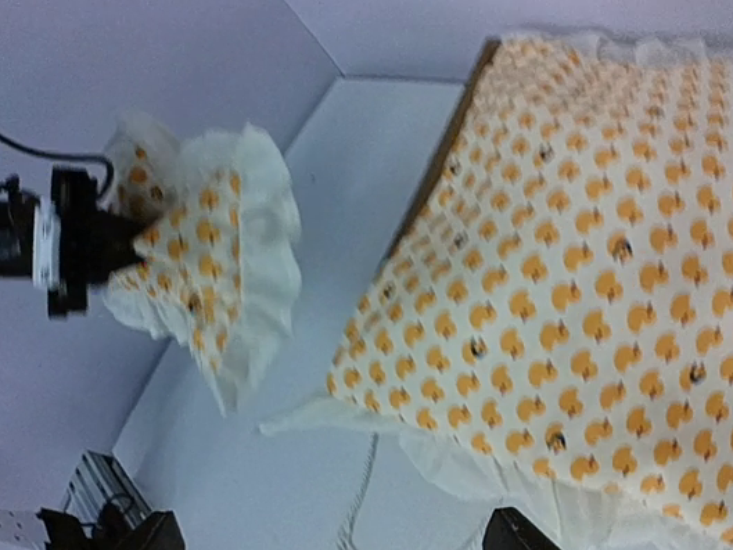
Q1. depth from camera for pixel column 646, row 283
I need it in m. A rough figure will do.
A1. Pixel column 646, row 283 sits about 0.22 meters away.

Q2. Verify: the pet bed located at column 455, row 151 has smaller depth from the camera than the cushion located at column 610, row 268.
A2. nope

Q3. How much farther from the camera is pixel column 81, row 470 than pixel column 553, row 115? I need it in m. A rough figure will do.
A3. Looks like 0.31 meters.

